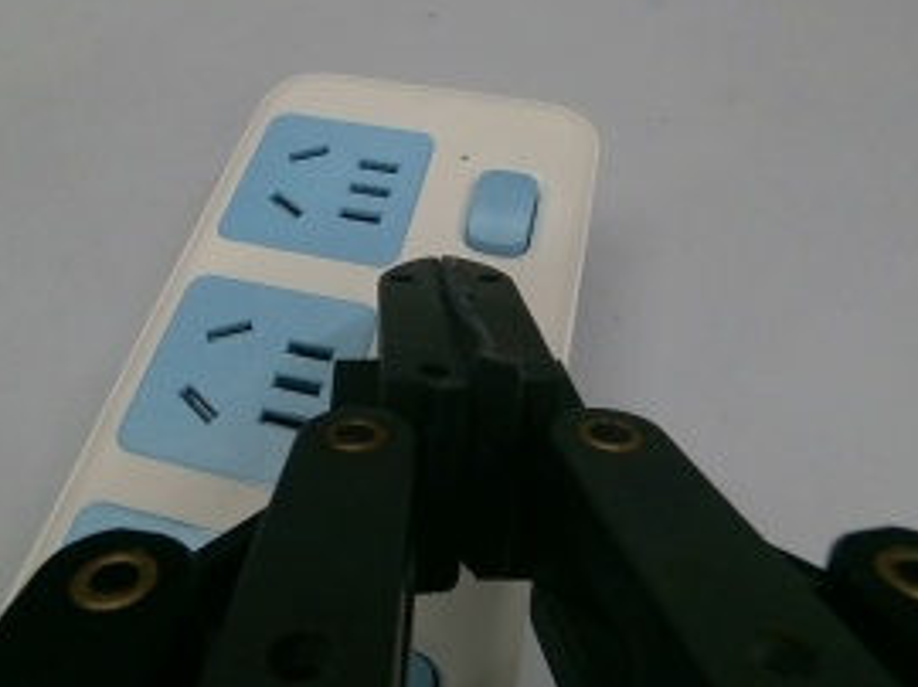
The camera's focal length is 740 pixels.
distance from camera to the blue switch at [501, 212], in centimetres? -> 13.0 cm
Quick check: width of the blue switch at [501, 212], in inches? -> 0.4 in
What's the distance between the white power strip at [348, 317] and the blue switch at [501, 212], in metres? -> 0.033 m
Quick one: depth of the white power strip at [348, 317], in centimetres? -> 12.2 cm
